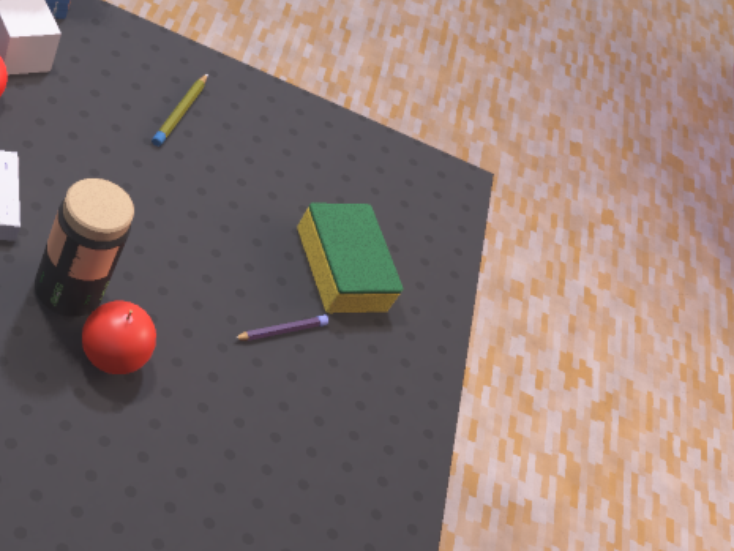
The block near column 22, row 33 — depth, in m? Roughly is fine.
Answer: 1.11
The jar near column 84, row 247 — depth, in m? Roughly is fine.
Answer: 0.93
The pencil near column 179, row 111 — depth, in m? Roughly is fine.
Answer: 1.20
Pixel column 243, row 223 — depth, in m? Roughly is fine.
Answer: 1.15
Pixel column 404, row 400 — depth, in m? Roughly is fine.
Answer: 1.10
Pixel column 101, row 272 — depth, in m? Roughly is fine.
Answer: 0.96
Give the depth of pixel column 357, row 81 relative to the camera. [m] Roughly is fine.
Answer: 2.40
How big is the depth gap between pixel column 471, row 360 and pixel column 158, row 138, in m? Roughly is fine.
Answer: 0.91
